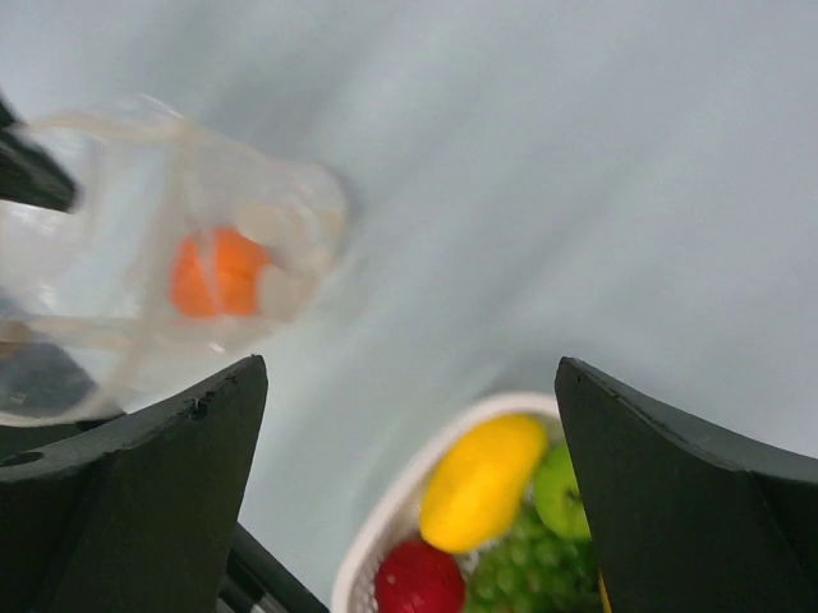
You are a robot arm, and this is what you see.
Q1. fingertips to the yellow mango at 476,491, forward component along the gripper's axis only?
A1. approx. 0.040 metres

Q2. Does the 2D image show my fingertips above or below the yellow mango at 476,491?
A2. above

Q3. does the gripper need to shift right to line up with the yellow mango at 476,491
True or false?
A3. true

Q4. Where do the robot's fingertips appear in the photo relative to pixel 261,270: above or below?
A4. below

